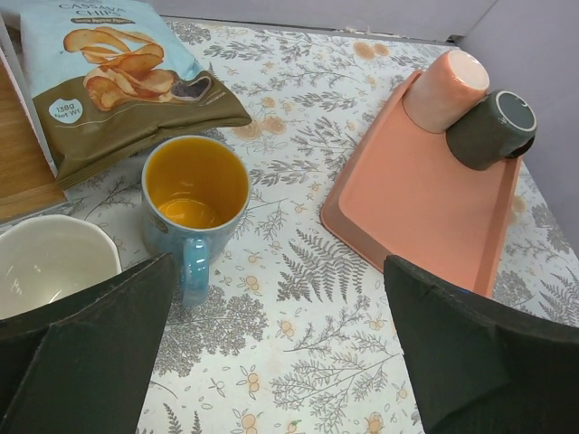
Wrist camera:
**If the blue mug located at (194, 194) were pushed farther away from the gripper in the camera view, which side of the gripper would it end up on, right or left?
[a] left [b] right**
[a]

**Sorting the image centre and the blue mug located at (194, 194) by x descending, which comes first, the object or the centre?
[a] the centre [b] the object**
[a]

